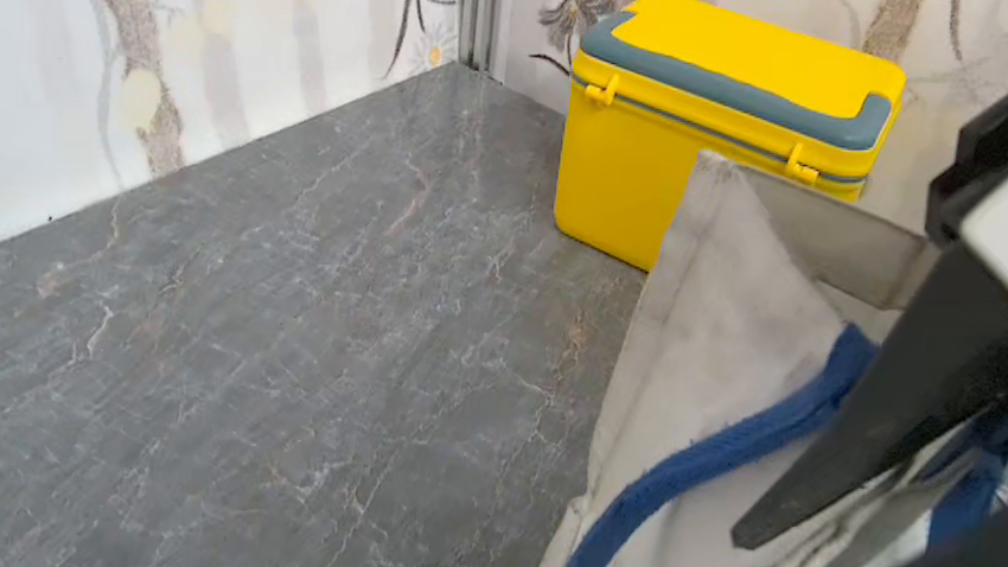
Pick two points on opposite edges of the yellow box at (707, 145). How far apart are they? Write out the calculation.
Real size ≈ 19.1 cm
Edges: (569, 102), (859, 194)
Size in pixels = √((859 − 569)² + (194 − 102)²) = 304 px
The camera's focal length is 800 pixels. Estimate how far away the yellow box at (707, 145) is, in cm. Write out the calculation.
Distance = focal length × real size ÷ size in pixels = 800 × 19.1 ÷ 304 = 50.3 cm
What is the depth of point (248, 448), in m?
0.431
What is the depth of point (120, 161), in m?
0.619
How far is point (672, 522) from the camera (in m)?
0.213
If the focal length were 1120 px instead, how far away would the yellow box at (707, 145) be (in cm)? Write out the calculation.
Distance = focal length × real size ÷ size in pixels = 1120 × 19.1 ÷ 304 = 70.4 cm
